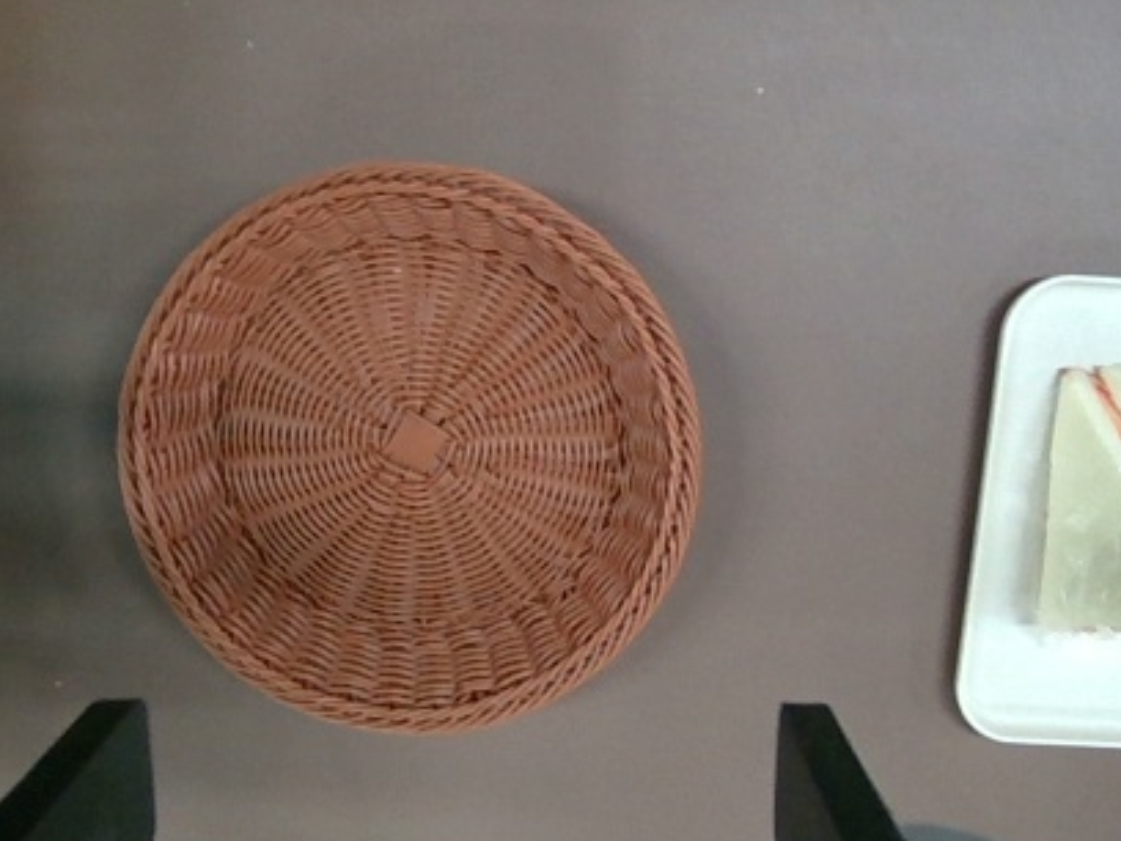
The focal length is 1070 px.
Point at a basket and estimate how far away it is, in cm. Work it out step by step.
Location: (413, 443)
Endpoints: (119, 449), (699, 449)
Size in the image = 699 - 119 = 580 px
Actual size ≈ 29.2 cm
Depth = focal length × actual size / size in the image = 1070 × 29.2 / 580 = 53.9 cm
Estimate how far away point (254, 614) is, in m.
0.569
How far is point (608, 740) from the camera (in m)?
0.617
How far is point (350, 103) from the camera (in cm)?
56.0
